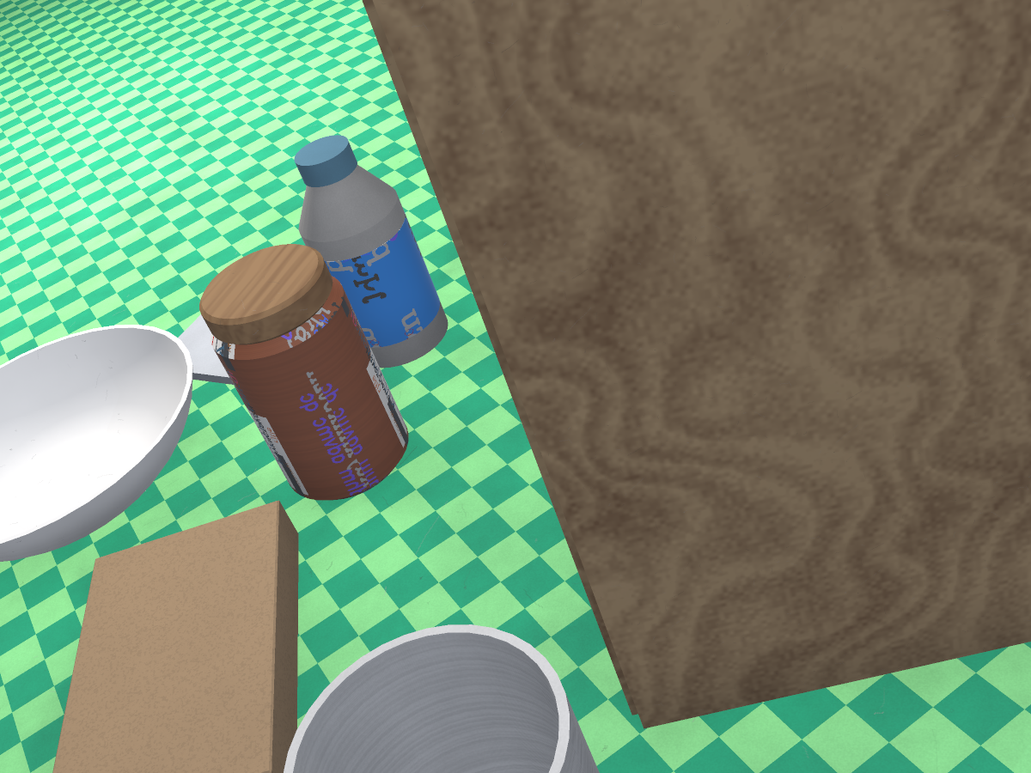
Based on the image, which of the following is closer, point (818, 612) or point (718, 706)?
point (818, 612)

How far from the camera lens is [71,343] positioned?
71.8cm

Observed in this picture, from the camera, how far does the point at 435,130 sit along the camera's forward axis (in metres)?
0.30

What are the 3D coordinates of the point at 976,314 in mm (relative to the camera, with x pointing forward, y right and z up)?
(342, 131, 20)

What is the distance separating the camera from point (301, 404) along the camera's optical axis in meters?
0.56

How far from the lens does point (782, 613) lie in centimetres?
41.5

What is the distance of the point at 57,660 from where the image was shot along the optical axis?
57.2 centimetres

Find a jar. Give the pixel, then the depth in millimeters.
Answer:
[305,371], 548 millimeters

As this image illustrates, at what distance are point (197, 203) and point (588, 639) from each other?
0.57m

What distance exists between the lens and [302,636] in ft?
1.76

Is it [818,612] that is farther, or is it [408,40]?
[818,612]

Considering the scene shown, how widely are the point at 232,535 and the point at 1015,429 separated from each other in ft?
1.15

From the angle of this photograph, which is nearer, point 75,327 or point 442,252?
point 442,252

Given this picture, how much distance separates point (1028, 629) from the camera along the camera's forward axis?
0.43 m

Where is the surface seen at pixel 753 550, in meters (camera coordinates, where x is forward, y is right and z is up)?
(0.395, 0.078, -0.054)

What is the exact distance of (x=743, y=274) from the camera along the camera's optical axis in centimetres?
32.9

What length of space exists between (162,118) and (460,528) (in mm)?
671

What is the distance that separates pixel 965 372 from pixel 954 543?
0.07m
